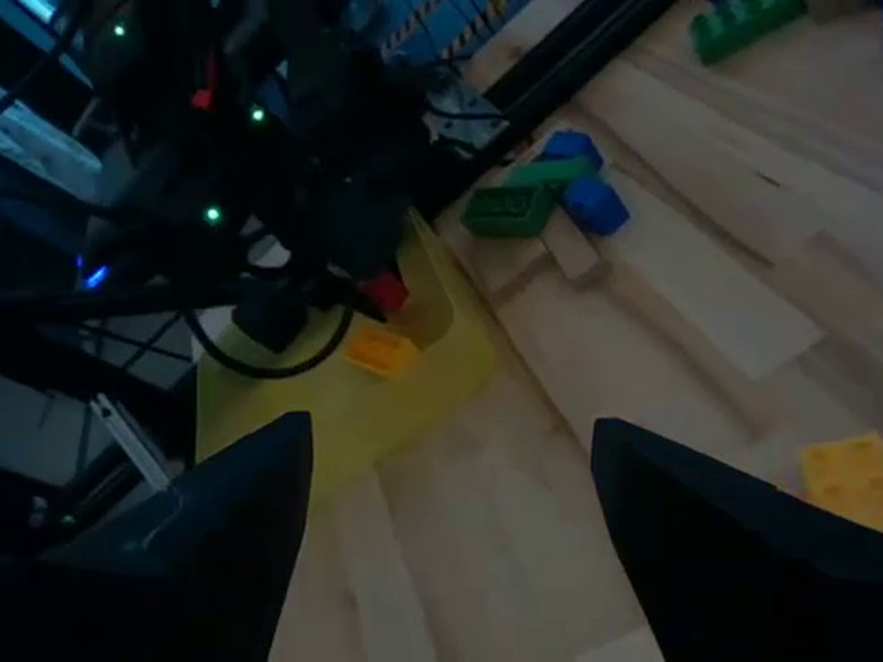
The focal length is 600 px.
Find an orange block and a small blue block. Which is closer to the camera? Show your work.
Orange block: pixel (858, 490), depth: about 24.5 cm
Small blue block: pixel (595, 208), depth: about 40.4 cm
Comparison: 24.5 < 40.4
Closer: orange block
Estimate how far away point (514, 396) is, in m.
0.402
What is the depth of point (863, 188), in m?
0.324
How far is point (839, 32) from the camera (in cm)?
38.2
